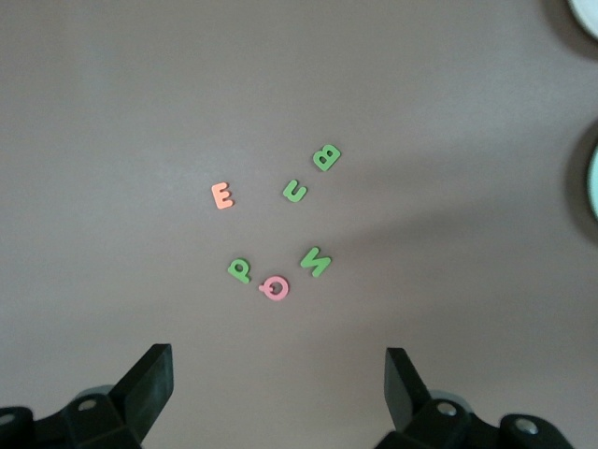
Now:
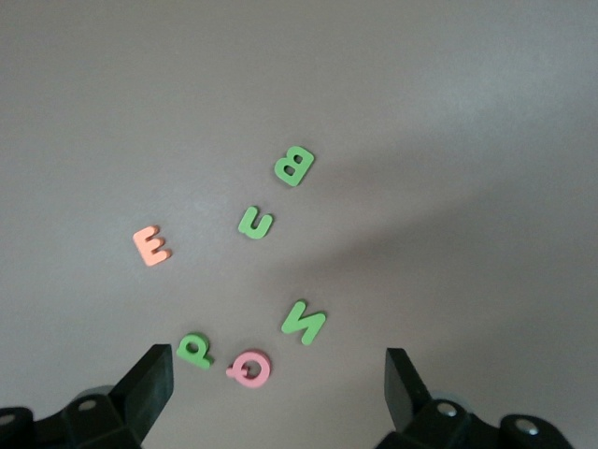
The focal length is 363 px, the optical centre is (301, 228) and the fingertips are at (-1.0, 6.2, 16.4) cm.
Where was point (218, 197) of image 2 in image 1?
[271, 170]
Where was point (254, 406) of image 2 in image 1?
[274, 313]
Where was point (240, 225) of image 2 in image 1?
[284, 191]
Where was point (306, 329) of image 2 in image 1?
[316, 266]
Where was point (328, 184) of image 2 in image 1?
[348, 174]
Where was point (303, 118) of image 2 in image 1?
[337, 126]
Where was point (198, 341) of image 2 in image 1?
[243, 264]
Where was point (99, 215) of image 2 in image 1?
[189, 169]
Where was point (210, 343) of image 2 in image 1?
[251, 267]
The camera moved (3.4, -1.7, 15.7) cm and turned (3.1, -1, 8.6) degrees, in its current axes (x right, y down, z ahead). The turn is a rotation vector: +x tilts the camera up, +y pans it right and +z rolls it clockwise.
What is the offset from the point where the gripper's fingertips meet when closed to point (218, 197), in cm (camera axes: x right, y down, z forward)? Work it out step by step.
In image 1: (271, 170)
Lens distortion: small
Corrected for the turn = (271, 170) rotated by (-3.1, 1, -8.6) degrees = (271, 195)
Parallax in x = 271 - 218 = 53 px
Pixels from centre = 271 - 301 = -30 px
Depth = (focal length * move right - pixels from centre * move ahead) / parallax = (363 * 3.4 - (-30) * 15.7) / 53 = (1234.2 - (-471)) / 53 = 1705.2 / 53 = 32.2 cm
Right of the camera = (x - centre x) * depth / focal length = (218 - 301) * 32.2 / 363 = -7.4 cm
Down from the camera = (y - centre y) * depth / focal length = (197 - 228) * 32.2 / 363 = -2.7 cm
From the fingertips = (right, down, depth) - fingertips = (-7.4, -2.7, 32.2) - (-1.0, 6.2, 16.4) = (-6.4, -8.9, 15.8) cm
If I closed now, would that point be between the fingertips? no
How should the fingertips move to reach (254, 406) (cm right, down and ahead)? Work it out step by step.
In image 1: (274, 313)
Lens distortion: small
Corrected for the turn = (274, 313) rotated by (-3.1, 1, -8.6) degrees = (295, 337)
Parallax in y = 337 - 406 = -69 px
Pixels from centre = 337 - 228 = 109 px
Depth = (focal length * move down - pixels from centre * move ahead) / parallax = (363 * (-1.7) - 109 * 15.7) / (-69) = (-617.1 - 1711.3) / (-69) = -2328.4 / (-69) = 33.7 cm
Right of the camera = (x - centre x) * depth / focal length = (254 - 301) * 33.7 / 363 = -4.4 cm
Down from the camera = (y - centre y) * depth / focal length = (406 - 228) * 33.7 / 363 = 16.5 cm
From the fingertips = (right, down, depth) - fingertips = (-4.4, 16.5, 33.7) - (-1.0, 6.2, 16.4) = (-3.4, 10.3, 17.3) cm
If I closed now, would that point be between the fingertips? no
